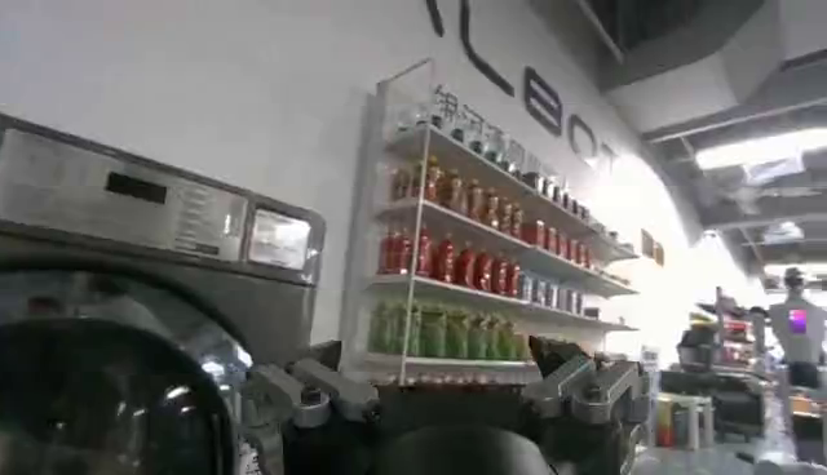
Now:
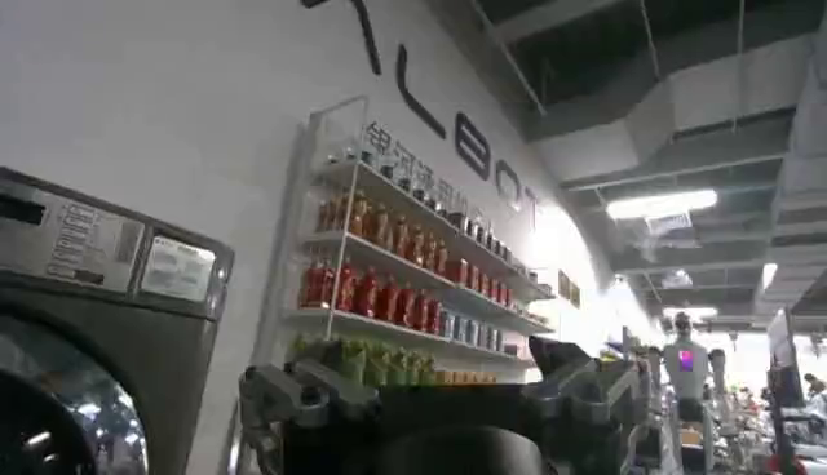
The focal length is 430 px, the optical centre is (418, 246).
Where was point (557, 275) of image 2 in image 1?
[640, 233]
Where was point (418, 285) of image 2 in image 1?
[494, 249]
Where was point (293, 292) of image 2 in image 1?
[373, 260]
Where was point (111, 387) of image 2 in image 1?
[232, 347]
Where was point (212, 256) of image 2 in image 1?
[307, 226]
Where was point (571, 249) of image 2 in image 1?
[655, 205]
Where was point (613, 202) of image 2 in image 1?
[703, 150]
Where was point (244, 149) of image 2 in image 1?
[319, 124]
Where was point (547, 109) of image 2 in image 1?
[624, 52]
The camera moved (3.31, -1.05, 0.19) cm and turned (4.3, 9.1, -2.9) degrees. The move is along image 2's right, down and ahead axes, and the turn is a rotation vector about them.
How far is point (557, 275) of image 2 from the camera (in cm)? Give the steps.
Same point in image 1: (640, 233)
Lens distortion: small
Without the rotation = (640, 233) rotated by (-4.3, -9.1, 2.9) degrees = (559, 274)
Shift in x = 559 − 557 = 2 px, too small to triangulate
Depth by eye ≈ 530.1 cm
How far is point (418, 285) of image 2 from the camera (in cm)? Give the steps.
Same point in image 1: (494, 249)
Lens distortion: small
Without the rotation = (494, 249) rotated by (-4.3, -9.1, 2.9) degrees = (424, 283)
Shift in x = 424 − 418 = 6 px, too small to triangulate
Depth by eye ≈ 242.7 cm
